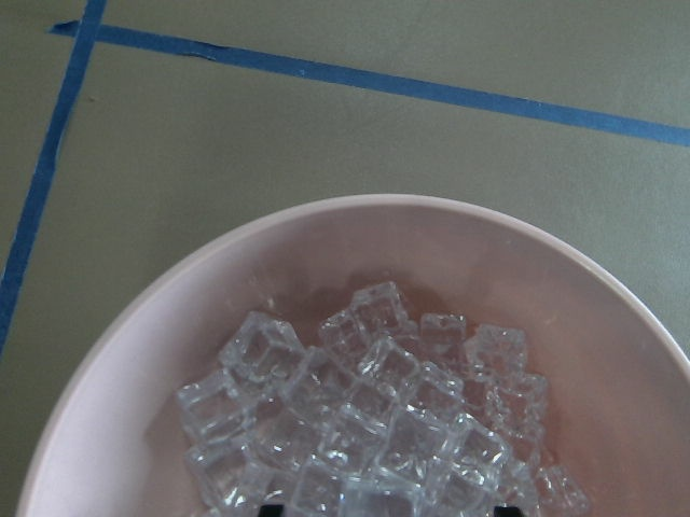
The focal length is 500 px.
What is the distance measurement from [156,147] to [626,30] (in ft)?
0.874

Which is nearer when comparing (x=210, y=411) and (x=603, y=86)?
(x=210, y=411)

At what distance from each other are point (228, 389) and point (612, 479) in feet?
0.485

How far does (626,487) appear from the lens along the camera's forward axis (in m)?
0.177

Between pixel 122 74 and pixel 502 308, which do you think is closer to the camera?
pixel 502 308

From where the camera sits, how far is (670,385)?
0.504 ft

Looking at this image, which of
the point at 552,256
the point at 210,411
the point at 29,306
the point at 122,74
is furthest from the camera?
the point at 122,74

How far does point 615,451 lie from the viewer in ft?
0.593

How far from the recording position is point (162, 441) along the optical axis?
18.6 cm

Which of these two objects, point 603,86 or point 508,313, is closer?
point 508,313

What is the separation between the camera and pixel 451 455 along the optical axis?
18.7 cm

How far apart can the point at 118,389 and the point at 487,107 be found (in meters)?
0.221

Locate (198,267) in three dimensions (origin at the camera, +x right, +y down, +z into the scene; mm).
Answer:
(-43, 3, 147)

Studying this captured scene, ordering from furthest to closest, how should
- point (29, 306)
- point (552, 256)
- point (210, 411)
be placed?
point (29, 306)
point (210, 411)
point (552, 256)

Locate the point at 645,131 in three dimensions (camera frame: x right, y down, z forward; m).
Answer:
(0.163, -0.068, 0.271)

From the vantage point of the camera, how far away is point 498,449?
19.7cm

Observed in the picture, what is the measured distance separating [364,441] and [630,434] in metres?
0.093

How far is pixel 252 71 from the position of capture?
0.262 metres

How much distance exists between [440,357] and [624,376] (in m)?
0.068

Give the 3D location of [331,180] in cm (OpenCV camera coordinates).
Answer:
(-0.8, -3.9, 25.4)

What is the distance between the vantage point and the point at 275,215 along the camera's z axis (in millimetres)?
149

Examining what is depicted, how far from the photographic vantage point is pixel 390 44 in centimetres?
27.0

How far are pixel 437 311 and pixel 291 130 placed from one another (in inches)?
4.72
